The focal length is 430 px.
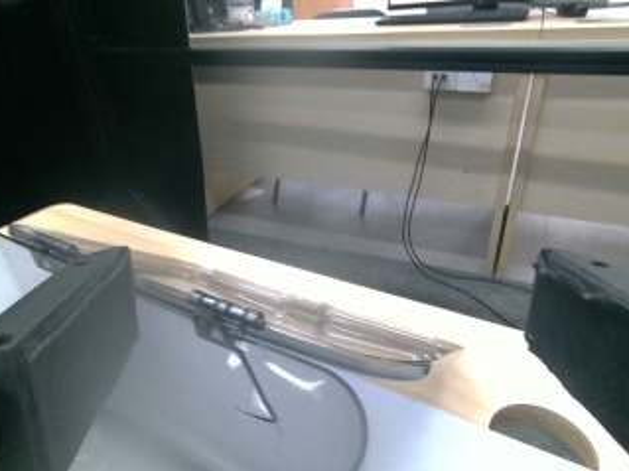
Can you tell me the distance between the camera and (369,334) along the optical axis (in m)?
0.302

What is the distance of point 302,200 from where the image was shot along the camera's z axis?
1.996m

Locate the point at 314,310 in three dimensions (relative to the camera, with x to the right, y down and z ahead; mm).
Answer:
(0, 57, 329)

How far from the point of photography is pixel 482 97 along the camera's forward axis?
116.1cm

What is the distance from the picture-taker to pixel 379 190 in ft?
4.692

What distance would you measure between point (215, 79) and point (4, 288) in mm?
1404

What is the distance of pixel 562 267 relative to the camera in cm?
7.9

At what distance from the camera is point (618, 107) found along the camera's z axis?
3.490ft

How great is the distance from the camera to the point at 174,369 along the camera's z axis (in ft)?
0.621

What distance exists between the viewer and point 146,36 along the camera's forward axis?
44.18 inches

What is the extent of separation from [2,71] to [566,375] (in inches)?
55.67

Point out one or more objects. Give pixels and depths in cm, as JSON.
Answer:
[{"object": "hinge", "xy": [225, 308], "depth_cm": 14.6}]

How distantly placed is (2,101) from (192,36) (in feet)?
1.803

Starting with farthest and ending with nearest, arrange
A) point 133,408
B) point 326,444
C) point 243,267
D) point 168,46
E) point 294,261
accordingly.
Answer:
point 294,261
point 168,46
point 243,267
point 133,408
point 326,444

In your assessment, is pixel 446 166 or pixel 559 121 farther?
pixel 446 166

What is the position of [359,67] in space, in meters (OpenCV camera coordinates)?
(0.094, -0.350, 0.899)

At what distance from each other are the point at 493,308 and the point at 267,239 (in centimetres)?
86.5

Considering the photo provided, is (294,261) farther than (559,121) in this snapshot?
Yes
